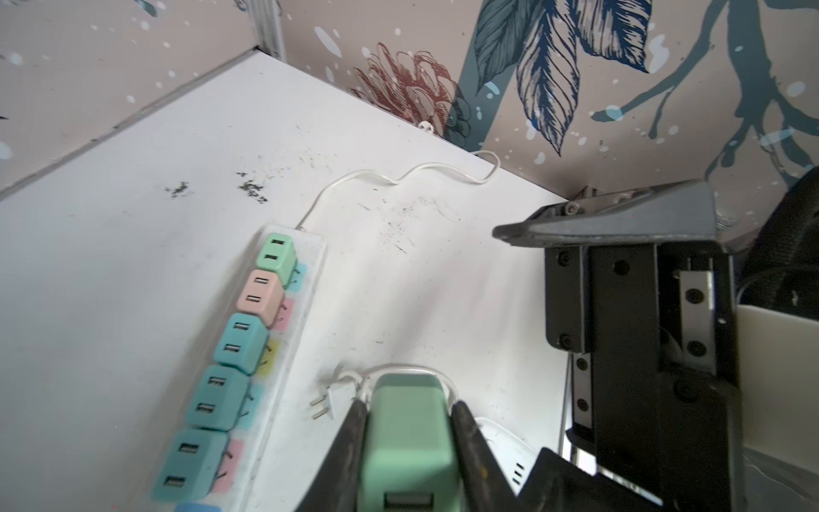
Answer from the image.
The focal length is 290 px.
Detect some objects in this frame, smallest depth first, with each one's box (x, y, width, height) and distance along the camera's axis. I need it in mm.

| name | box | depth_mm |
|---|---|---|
| teal usb charger | [151, 428, 77, 74] | 204 |
| teal usb charger | [186, 365, 64, 66] | 222 |
| white extension socket | [135, 225, 191, 287] | 233 |
| teal usb charger | [213, 313, 56, 62] | 247 |
| pink usb charger | [236, 270, 48, 57] | 268 |
| white power plug | [310, 379, 47, 42] | 284 |
| teal usb charger | [256, 233, 41, 56] | 291 |

